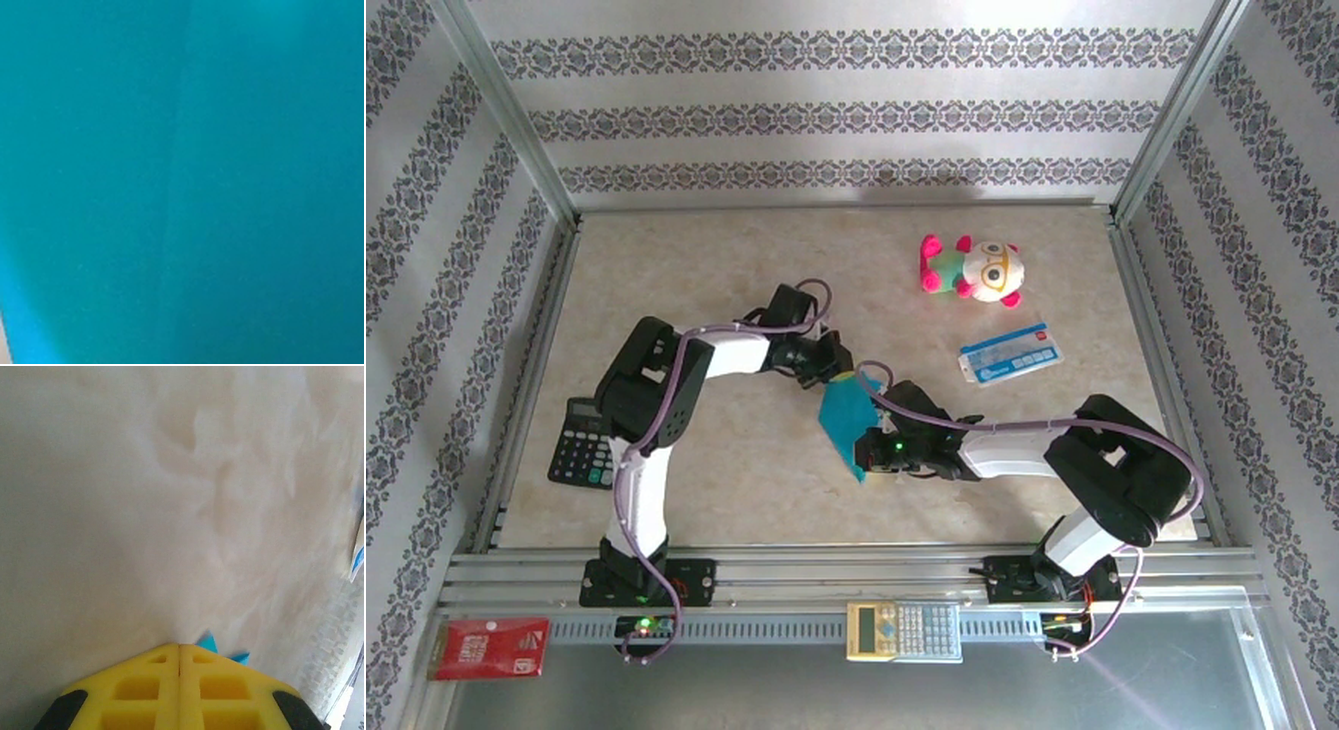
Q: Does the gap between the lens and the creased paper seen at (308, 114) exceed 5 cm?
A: Yes.
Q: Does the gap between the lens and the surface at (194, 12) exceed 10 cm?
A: No.
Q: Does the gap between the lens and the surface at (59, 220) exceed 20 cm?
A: No.
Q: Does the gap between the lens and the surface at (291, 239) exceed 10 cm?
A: No.
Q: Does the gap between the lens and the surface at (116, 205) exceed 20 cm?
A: No.
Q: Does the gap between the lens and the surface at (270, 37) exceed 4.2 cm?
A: Yes.
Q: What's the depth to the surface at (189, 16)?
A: 8.6 cm from the camera.
